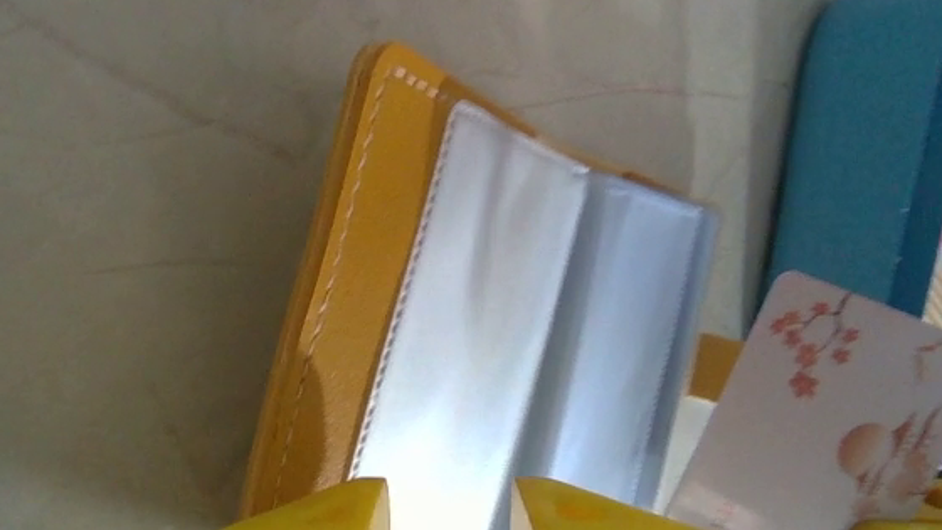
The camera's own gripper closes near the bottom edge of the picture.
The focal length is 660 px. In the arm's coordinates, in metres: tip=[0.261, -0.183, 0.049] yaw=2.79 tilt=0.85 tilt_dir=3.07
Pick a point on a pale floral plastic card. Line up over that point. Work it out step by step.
Pale floral plastic card: pixel (858, 396)
Where the gripper would land: (364, 466)
Gap right in the picture ≈ 0.089 m
Gap up in the picture ≈ -0.004 m
Picture right, in the arm's axes = (cos(yaw), sin(yaw)) = (cos(2.79), sin(2.79)) = (-0.939, 0.344)
Picture up, in the arm's axes = (-sin(yaw), cos(yaw)) = (-0.344, -0.939)
Move = gap right × picture right + gap up × picture up = 0.089 × (-0.939, 0.344) + (-0.004) × (-0.344, -0.939) = (-0.082, 0.034) m
New position = tip + move = (0.261, -0.183) + (-0.082, 0.034) = (0.179, -0.149) m
Length of the move = √((-0.082)² + 0.034²) = 0.089 m
Lined up before the move (within 0.02 m)? 0.089 ≥ 0.02, so no
